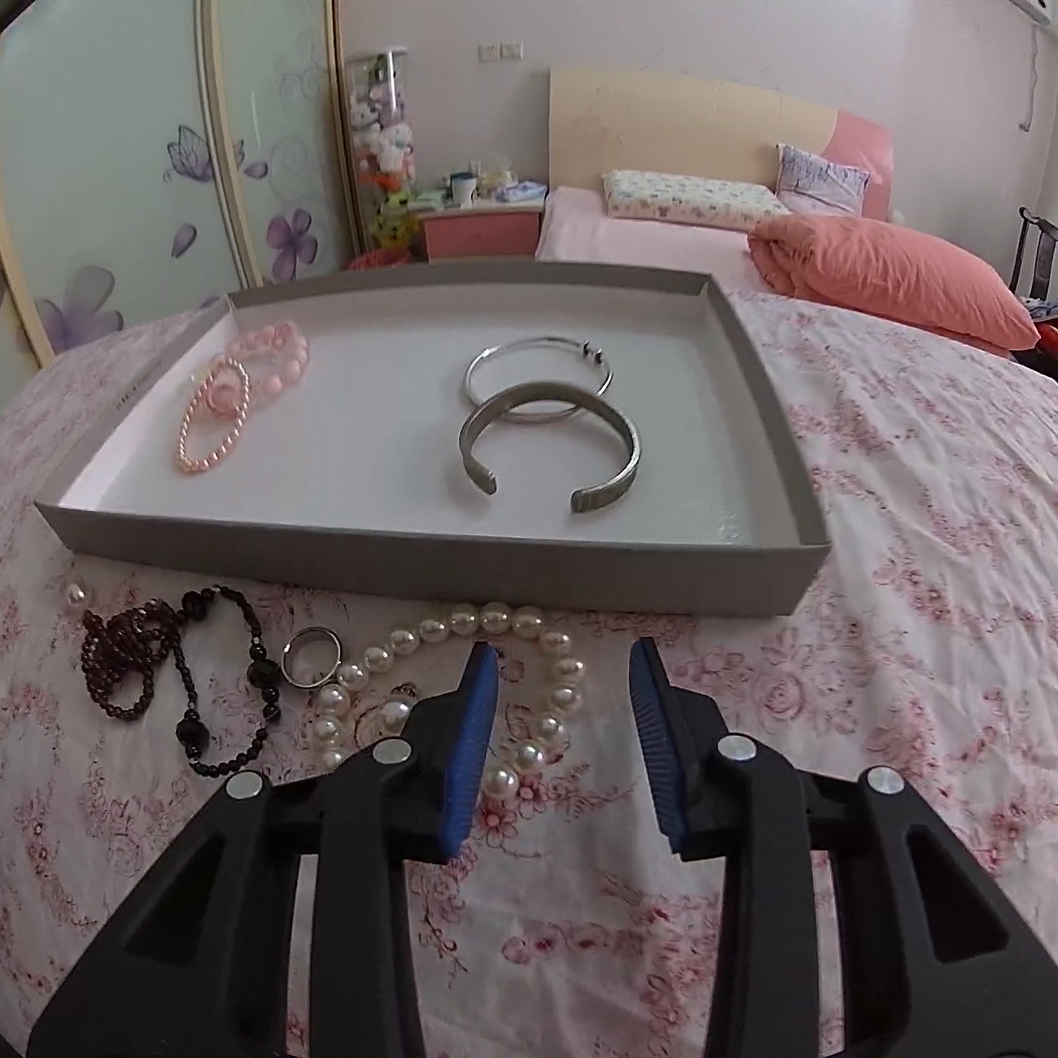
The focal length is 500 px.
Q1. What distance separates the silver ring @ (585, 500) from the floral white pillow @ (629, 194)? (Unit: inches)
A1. 64.4 inches

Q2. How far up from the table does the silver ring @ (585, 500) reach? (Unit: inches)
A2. 0.6 inches

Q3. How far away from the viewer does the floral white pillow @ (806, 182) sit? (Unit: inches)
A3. 56.7 inches

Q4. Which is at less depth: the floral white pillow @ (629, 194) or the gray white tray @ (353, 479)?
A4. the gray white tray

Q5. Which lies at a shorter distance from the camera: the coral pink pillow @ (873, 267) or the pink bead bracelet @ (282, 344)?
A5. the pink bead bracelet

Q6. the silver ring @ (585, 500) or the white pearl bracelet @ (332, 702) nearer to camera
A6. the white pearl bracelet

